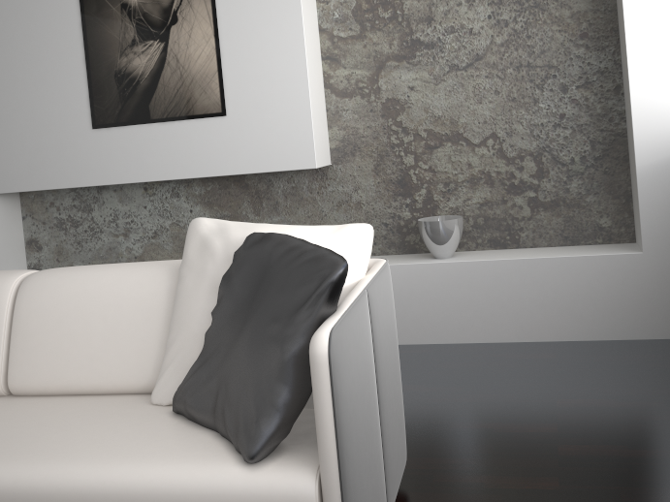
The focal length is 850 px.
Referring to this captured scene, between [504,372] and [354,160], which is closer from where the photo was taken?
[504,372]

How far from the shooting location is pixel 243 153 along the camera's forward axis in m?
4.19

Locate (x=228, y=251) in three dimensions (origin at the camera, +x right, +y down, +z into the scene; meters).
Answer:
(-0.29, 0.00, 2.32)

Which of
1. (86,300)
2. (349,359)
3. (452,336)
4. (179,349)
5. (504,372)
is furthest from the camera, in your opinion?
(452,336)

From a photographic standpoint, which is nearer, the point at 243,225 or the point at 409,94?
the point at 243,225

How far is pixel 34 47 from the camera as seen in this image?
4375 mm

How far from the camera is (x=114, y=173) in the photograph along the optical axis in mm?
4376

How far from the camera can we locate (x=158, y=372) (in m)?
2.41

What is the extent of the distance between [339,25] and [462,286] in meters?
1.44

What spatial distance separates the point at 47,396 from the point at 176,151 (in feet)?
6.54

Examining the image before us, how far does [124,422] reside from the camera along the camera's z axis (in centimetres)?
218

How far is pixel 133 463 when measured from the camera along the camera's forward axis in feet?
6.19

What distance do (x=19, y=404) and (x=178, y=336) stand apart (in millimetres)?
516

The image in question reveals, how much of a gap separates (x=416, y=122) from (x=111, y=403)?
2375 millimetres

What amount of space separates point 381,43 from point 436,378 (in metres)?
1.69

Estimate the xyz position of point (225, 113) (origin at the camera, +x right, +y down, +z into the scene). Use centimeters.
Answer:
(-54, -68, 417)

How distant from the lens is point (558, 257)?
3.91 m

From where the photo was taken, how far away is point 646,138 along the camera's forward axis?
12.2 ft

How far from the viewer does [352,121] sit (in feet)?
14.1

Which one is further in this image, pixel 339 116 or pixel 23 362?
pixel 339 116

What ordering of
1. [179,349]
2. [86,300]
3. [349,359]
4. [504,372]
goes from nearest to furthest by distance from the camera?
1. [349,359]
2. [179,349]
3. [86,300]
4. [504,372]

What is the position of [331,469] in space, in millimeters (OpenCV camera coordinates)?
(-8, 428, 1743)

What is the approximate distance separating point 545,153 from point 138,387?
245 centimetres
